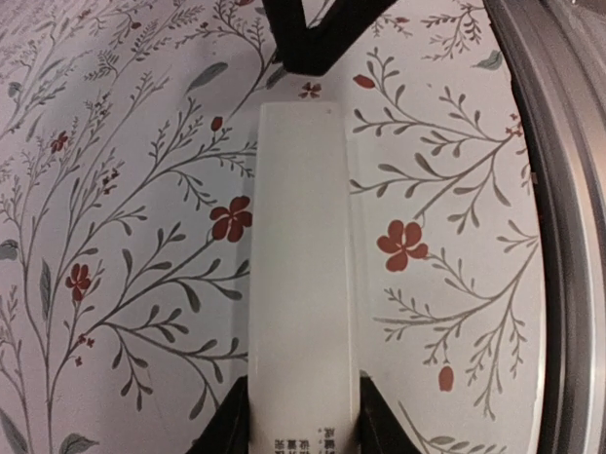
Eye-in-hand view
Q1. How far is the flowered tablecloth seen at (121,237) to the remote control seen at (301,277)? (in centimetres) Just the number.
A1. 8.4

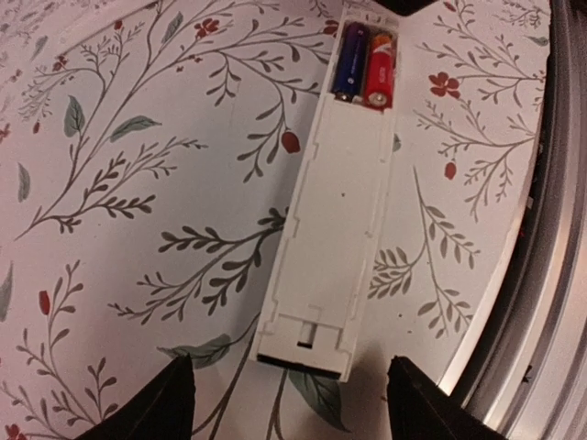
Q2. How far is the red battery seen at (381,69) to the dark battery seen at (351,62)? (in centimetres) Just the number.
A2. 1.2

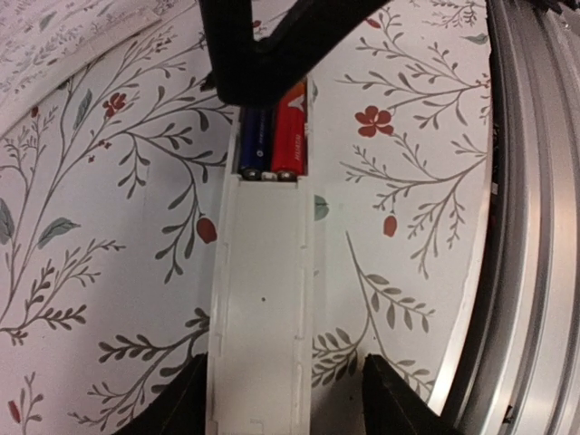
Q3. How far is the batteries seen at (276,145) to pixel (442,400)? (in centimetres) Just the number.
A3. 11.2

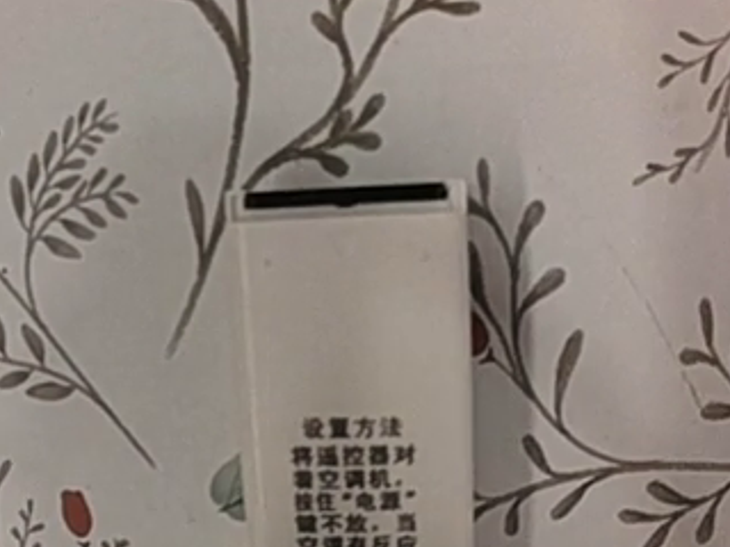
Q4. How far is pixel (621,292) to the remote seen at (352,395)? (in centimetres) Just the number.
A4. 4.8

